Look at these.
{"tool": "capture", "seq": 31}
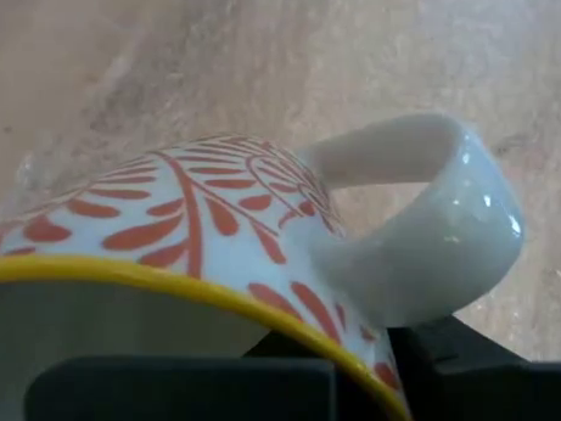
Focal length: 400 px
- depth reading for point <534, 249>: 180 mm
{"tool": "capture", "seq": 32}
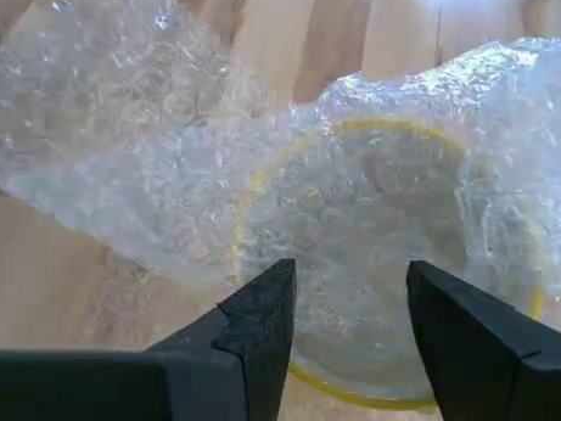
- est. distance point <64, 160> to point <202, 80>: 101 mm
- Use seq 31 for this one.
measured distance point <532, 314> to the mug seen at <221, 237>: 170 mm
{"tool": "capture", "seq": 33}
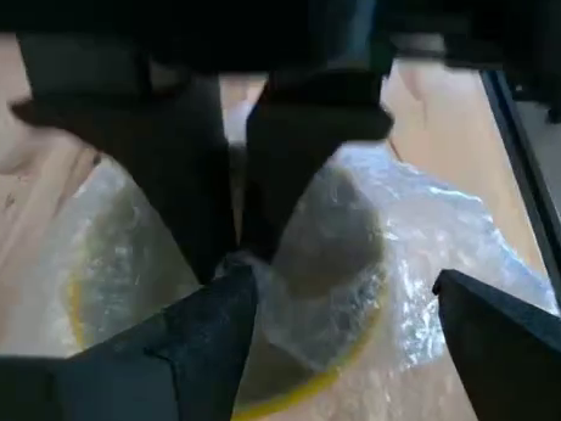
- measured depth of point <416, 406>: 182 mm
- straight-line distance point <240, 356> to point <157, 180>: 52 mm
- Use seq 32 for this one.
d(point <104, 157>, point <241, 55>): 116 mm
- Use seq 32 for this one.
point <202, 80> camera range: 275 mm
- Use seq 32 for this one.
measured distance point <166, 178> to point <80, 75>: 110 mm
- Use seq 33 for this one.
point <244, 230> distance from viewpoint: 121 mm
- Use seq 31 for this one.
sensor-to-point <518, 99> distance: 199 mm
